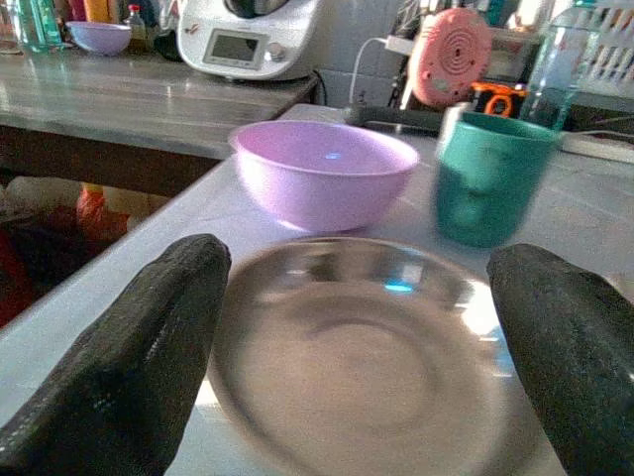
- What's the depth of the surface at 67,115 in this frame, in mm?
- 499 millimetres
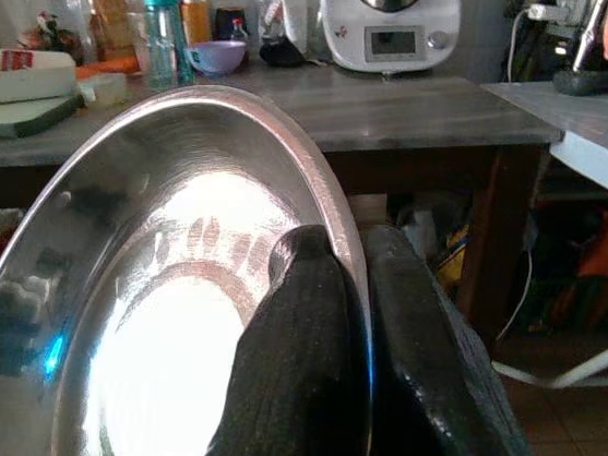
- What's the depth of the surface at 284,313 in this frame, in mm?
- 66 millimetres
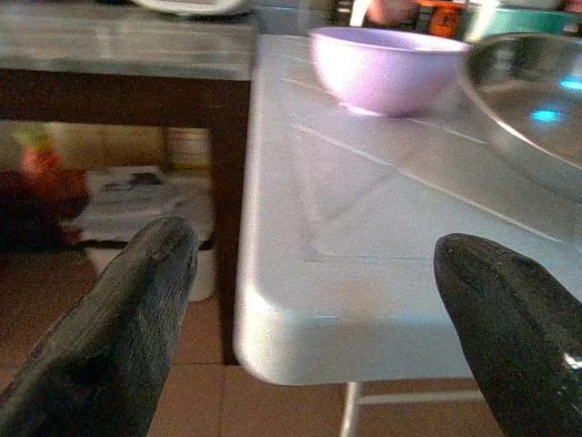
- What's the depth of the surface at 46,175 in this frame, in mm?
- 969 millimetres
